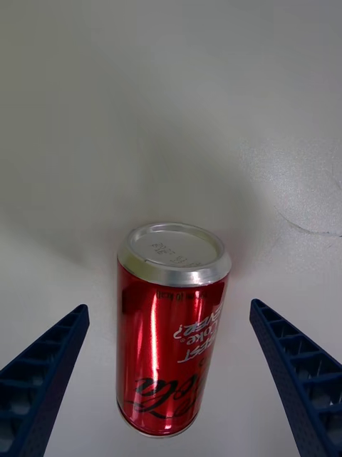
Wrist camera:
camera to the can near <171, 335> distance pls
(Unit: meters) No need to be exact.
The depth is 0.11 m.
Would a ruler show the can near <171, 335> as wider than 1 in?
Yes
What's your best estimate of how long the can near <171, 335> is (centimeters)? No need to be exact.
It comes to about 11 cm.
